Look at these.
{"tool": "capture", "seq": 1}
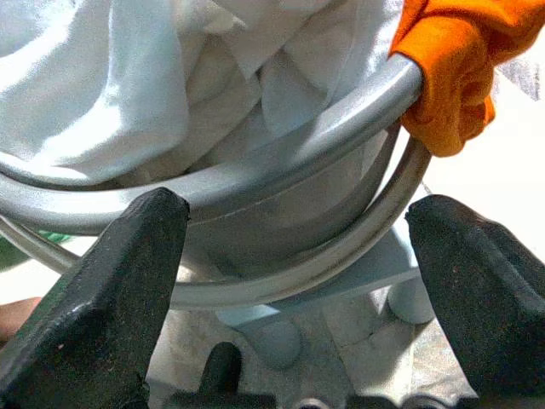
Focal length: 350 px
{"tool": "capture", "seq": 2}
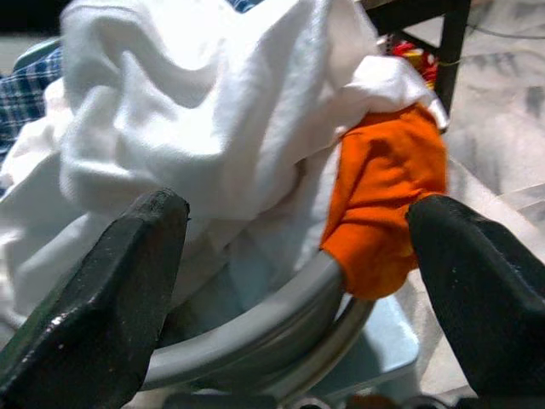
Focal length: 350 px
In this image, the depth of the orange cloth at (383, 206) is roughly 17 cm.
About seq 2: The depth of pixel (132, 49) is 14 cm.
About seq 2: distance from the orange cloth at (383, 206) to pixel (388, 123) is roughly 5 cm
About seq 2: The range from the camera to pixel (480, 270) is 7 cm.
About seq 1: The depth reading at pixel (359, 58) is 13 cm.
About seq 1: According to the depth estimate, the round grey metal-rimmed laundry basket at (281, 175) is 13 cm from the camera.
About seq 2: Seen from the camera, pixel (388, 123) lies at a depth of 18 cm.
